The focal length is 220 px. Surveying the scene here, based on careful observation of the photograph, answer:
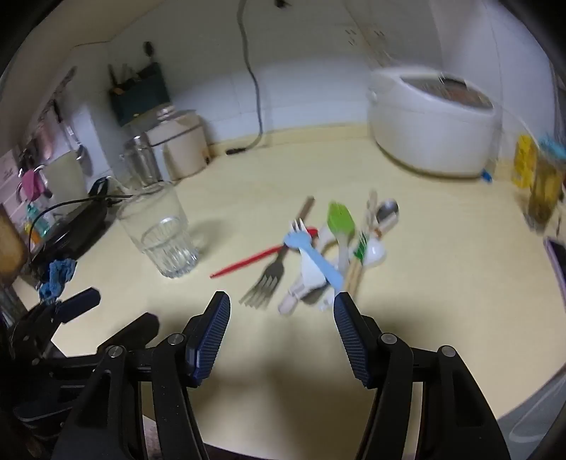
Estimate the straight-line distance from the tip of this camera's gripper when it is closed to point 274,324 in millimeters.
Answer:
75

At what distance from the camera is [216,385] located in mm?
152

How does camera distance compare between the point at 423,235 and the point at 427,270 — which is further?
the point at 423,235

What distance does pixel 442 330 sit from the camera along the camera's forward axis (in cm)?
14.4

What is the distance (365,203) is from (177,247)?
275 millimetres

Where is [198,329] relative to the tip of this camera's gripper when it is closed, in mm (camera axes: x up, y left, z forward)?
(0, 36, -46)

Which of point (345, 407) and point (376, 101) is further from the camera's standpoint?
point (376, 101)

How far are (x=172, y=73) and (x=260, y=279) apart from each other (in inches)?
28.94

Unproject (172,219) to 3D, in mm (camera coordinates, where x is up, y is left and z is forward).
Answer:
(26, 123, 228)

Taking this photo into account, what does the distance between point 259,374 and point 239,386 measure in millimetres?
20

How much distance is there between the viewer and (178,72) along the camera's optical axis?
49.0 centimetres

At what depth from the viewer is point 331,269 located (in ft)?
0.675

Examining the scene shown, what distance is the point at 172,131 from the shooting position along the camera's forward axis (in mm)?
486

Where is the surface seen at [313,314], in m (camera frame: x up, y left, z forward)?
(-0.067, -0.031, 0.193)

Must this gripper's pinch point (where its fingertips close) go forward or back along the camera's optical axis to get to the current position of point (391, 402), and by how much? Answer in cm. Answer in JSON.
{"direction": "back", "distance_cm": 8.5}

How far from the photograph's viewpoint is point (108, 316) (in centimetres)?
22.9

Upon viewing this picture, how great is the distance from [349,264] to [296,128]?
544 mm

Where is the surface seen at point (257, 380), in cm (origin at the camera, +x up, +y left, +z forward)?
(-11.4, 1.9, 15.2)

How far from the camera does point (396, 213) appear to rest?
0.867 feet

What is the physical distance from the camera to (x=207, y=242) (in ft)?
1.046

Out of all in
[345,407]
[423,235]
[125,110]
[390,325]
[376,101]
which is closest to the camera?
[345,407]

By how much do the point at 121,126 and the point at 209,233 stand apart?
659 millimetres

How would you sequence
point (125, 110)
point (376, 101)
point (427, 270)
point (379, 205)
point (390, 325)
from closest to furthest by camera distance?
point (390, 325)
point (427, 270)
point (379, 205)
point (376, 101)
point (125, 110)

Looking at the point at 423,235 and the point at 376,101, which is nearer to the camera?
the point at 423,235

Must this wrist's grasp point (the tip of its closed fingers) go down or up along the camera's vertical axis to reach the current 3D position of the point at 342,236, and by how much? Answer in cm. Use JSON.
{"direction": "up", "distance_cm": 4.3}

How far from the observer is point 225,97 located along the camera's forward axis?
0.557m

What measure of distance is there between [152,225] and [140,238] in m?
0.027
